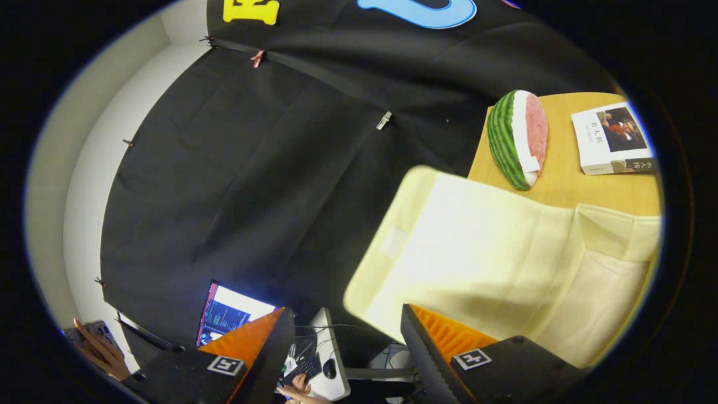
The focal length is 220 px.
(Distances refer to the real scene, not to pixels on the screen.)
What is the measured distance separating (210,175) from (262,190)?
0.797 feet

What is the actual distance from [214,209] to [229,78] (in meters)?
0.708

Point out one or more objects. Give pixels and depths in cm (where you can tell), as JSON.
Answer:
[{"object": "storage box", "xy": [588, 286]}, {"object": "watermelon slice", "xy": [518, 138], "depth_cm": 36.0}, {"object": "wooden table", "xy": [581, 179]}, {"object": "book", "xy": [612, 138]}, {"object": "keyboard", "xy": [301, 370], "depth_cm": 65.4}, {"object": "laptop", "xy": [227, 312], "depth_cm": 60.2}]

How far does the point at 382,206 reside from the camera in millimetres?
931

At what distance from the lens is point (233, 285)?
751 mm

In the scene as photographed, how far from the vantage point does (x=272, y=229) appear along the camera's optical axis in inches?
31.37

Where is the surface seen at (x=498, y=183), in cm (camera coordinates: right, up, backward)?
(38.5, 6.7, -51.8)

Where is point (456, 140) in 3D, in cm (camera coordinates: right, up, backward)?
(45.9, 33.6, -92.2)

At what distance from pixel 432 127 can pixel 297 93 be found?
62.1cm

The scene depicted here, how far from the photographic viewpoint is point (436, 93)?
0.725m

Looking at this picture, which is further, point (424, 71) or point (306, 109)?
point (306, 109)

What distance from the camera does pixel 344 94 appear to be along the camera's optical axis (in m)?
0.878

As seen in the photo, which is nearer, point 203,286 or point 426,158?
point 203,286

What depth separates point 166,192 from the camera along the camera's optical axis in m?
0.667

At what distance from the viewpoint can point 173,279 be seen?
659 millimetres

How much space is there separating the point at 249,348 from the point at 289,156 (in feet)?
2.713

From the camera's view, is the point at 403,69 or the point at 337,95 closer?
the point at 403,69

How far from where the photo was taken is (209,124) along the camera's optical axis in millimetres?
725
